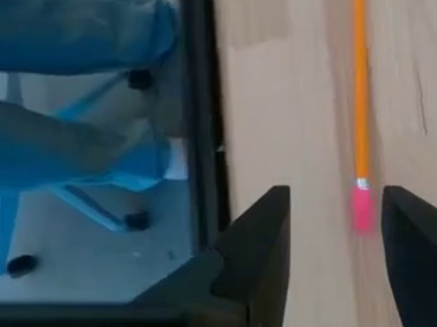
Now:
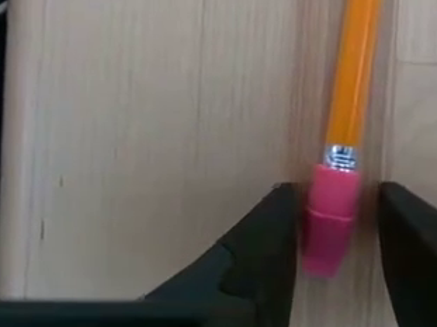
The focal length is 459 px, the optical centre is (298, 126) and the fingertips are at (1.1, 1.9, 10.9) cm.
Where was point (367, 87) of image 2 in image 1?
[368, 150]
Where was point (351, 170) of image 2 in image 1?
[367, 187]
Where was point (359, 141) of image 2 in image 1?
[369, 174]
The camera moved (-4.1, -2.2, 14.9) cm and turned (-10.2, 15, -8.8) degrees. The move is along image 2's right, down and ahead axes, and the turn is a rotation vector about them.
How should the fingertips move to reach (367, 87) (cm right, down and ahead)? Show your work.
In image 1: (368, 150)
Lens distortion: small
Corrected for the turn = (368, 150) rotated by (10.2, -15, 8.8) degrees = (249, 69)
Parallax in x = 249 - 367 = -118 px
Pixels from centre = 249 - 298 = -49 px
Depth = (focal length × move right - pixels from centre × move ahead) / parallax = (459 × (-4.1) - (-49) × 14.9) / (-118) = (-1881.9 - (-730.1)) / (-118) = -1151.8 / (-118) = 9.8 cm
Right of the camera = (x - centre x) × depth / focal length = (367 - 298) × 9.8 / 459 = 1.5 cm
Down from the camera = (y - centre y) × depth / focal length = (87 - 126) × 9.8 / 459 = -0.8 cm
From the fingertips = (right, down, depth) - fingertips = (1.5, -0.8, 9.8) - (1.1, 1.9, 10.9) = (0.4, -2.7, -1.1) cm
Between the fingers? no
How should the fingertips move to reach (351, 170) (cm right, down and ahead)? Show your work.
In image 1: (367, 187)
Lens distortion: small
Corrected for the turn = (367, 187) rotated by (10.2, -15, 8.8) degrees = (242, 105)
Parallax in x = 242 - 351 = -109 px
Pixels from centre = 242 - 298 = -56 px
Depth = (focal length × move right - pixels from centre × move ahead) / parallax = (459 × (-4.1) - (-56) × 14.9) / (-109) = (-1881.9 - (-834.4)) / (-109) = -1047.5 / (-109) = 9.6 cm
Right of the camera = (x - centre x) × depth / focal length = (351 - 298) × 9.6 / 459 = 1.1 cm
Down from the camera = (y - centre y) × depth / focal length = (170 - 126) × 9.6 / 459 = 0.9 cm
From the fingertips = (right, down, depth) - fingertips = (1.1, 0.9, 9.6) - (1.1, 1.9, 10.9) = (0.0, -1.0, -1.3) cm
Between the fingers? maybe
